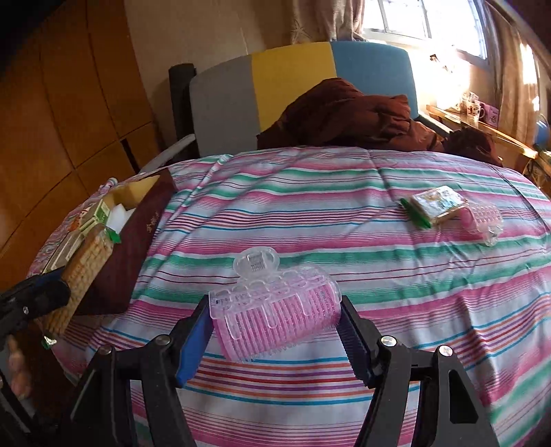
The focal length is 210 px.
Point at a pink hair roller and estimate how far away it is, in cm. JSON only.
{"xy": [276, 316], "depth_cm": 9.6}
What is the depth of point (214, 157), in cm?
46.6
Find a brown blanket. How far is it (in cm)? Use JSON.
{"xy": [344, 117], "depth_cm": 33.1}
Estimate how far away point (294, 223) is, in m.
0.246
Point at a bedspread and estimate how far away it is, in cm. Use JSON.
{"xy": [310, 206], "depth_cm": 26.6}
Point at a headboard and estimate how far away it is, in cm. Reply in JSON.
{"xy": [293, 76], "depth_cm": 72.6}
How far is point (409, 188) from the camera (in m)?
0.265
